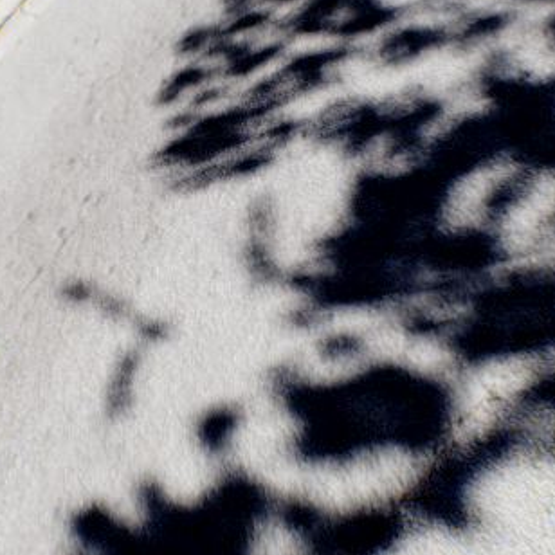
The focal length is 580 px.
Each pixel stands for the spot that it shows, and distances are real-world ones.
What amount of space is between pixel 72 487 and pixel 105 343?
638mm

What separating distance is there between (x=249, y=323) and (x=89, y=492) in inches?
40.5

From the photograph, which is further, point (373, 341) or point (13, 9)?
point (13, 9)

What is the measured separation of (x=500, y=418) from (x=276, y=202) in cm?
127

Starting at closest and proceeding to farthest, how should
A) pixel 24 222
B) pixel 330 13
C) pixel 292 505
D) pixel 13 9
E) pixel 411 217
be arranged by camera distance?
pixel 292 505, pixel 411 217, pixel 330 13, pixel 24 222, pixel 13 9

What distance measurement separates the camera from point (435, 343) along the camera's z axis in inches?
90.8

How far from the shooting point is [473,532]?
2.10 metres

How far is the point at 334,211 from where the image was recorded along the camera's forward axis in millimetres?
2627

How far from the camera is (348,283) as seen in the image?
2.50 metres

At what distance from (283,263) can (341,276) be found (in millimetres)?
276

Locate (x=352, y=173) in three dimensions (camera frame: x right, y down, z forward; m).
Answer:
(0.34, -0.49, 2.65)

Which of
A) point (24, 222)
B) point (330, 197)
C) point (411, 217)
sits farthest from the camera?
point (24, 222)

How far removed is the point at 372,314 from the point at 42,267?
1906 millimetres

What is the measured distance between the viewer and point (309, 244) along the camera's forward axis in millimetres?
2627

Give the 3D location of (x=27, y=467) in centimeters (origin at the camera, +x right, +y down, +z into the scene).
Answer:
(-120, 88, 284)

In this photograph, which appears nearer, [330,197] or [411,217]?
[411,217]

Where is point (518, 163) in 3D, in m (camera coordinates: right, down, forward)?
(0.96, -0.48, 2.38)

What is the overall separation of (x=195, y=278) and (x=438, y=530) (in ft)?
4.59

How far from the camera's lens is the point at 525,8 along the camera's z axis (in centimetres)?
257

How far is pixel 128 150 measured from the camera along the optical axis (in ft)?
10.7

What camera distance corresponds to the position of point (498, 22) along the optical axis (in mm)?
2601

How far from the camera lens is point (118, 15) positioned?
372 cm

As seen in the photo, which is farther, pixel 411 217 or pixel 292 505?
pixel 411 217
